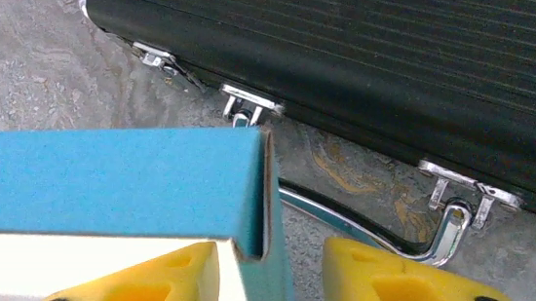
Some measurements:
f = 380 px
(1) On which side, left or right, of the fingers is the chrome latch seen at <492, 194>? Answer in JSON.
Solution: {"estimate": "right"}
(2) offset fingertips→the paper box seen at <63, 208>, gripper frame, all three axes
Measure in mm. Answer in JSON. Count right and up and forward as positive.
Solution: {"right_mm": -34, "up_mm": 32, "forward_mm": -20}
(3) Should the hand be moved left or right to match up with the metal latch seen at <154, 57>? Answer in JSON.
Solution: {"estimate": "left"}
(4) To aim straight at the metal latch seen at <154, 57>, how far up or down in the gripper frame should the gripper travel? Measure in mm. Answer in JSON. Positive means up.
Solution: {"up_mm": 19}
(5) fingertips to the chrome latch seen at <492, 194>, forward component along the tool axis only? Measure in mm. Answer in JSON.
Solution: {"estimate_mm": 34}
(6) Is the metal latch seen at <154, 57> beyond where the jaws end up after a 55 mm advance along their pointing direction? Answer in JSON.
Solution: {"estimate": true}
